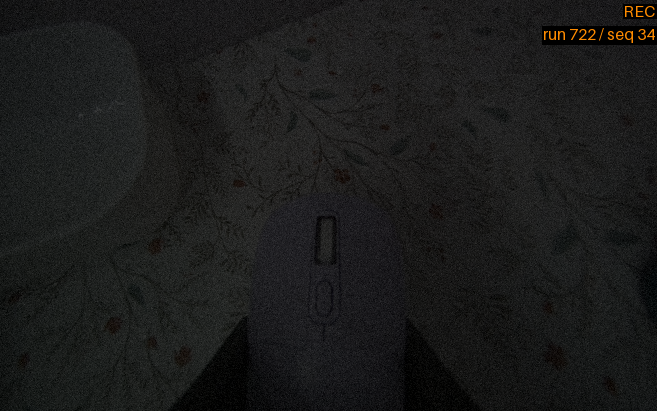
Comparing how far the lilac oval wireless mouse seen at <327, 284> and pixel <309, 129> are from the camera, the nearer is the lilac oval wireless mouse seen at <327, 284>.
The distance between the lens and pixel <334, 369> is 7.1 cm.
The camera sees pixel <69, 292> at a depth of 17.4 cm.
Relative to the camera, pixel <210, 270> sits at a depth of 18.4 cm.
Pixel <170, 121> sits 22.8 cm from the camera.
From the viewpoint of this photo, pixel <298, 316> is 7.6 cm away.
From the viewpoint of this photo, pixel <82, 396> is 15.4 cm away.
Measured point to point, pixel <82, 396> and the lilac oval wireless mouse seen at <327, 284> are 20.4 cm apart.
